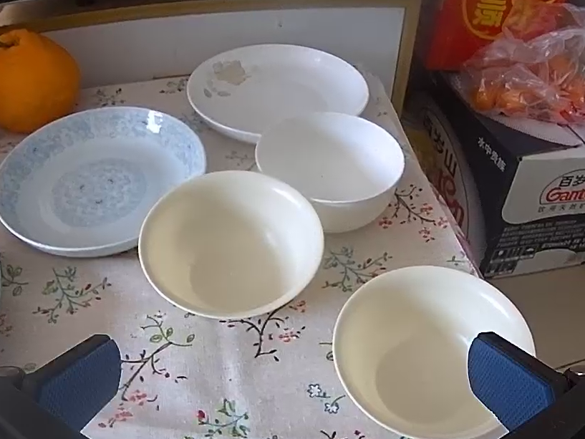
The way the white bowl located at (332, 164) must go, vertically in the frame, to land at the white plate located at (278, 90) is up.
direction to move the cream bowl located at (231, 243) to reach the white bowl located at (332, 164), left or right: right
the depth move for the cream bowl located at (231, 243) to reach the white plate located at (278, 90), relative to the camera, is farther
